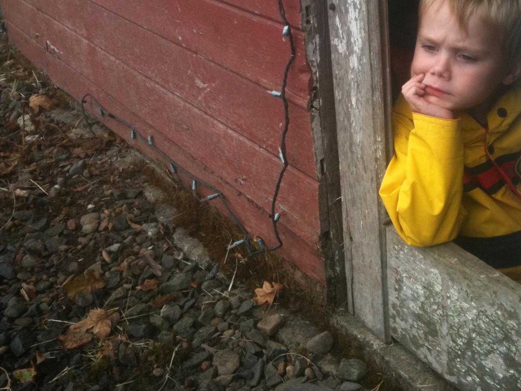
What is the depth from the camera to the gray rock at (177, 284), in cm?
302.9
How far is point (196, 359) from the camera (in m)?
2.60
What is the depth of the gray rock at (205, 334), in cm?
273.2
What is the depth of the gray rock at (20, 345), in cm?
268.8
